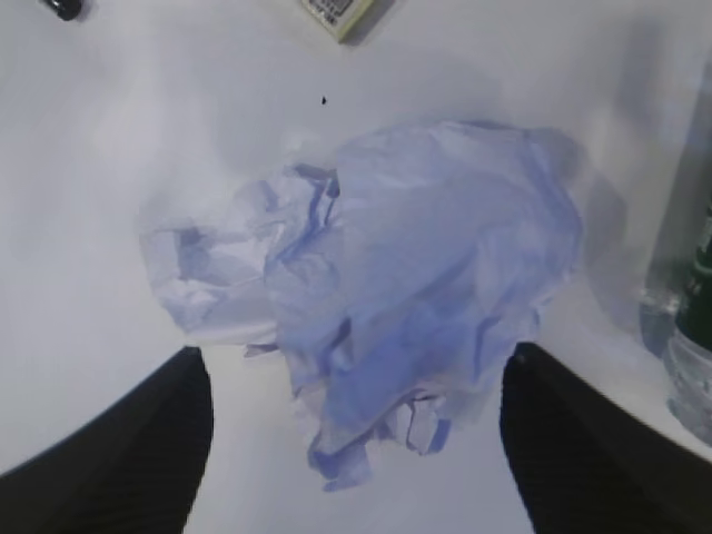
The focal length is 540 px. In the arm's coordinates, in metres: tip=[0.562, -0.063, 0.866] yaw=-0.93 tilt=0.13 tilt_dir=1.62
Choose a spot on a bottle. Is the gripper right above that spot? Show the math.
Bottle: pixel (688, 355)
Spot straight below the gripper: (353, 361)
Offset right in the image ≈ 0.095 m
Offset up in the image ≈ -0.020 m
Image right, in the arm's axes = (cos(yaw), sin(yaw)) = (cos(-0.93), sin(-0.93)) = (0.598, -0.802)
Image up, in the arm's axes = (-sin(yaw), cos(yaw)) = (0.802, 0.598)
Move = offset right * image right + offset up * image up = 0.095 * (0.598, -0.802) + (-0.020) * (0.802, 0.598) = (0.041, -0.088) m
New position = tip + move = (0.562, -0.063) + (0.041, -0.088) = (0.603, -0.151) m
Distance to move = sqrt(0.041^2 + (-0.088)^2) = 0.097 m
Lined up (within 0.02 m)? 0.097 >= 0.02, so no
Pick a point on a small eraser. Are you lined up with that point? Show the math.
Small eraser: pixel (337, 16)
Spot straight below the gripper: (353, 361)
Offset right in the image ≈ -0.011 m
Offset up in the image ≈ 0.074 m
Image right, in the arm's axes = (cos(yaw), sin(yaw)) = (cos(-0.93), sin(-0.93)) = (0.598, -0.802)
Image up, in the arm's axes = (-sin(yaw), cos(yaw)) = (0.802, 0.598)
Move = offset right * image right + offset up * image up = -0.011 * (0.598, -0.802) + 0.074 * (0.802, 0.598) = (0.053, 0.053) m
New position = tip + move = (0.562, -0.063) + (0.053, 0.053) = (0.615, -0.010) m
Distance to move = sqrt(0.053^2 + 0.053^2) = 0.075 m
Lined up (within 0.02 m)? 0.075 >= 0.02, so no
